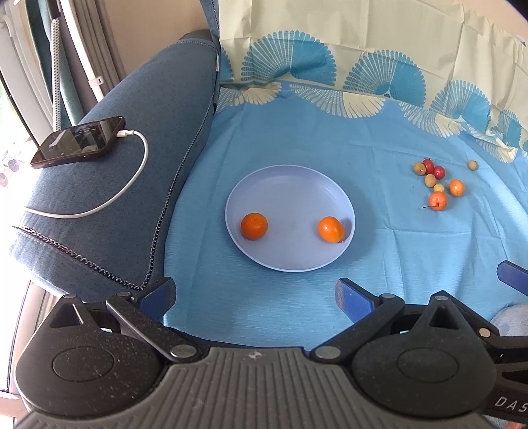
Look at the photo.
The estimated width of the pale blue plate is 200 mm.
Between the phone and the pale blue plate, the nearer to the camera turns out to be the phone.
